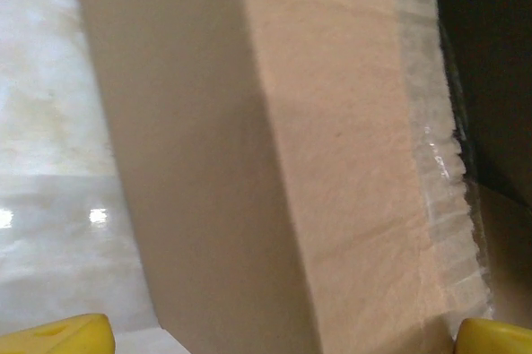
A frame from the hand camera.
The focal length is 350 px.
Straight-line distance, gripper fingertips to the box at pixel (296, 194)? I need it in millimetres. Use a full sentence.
The distance from the fingertips to the box at pixel (296, 194) is 44 millimetres.
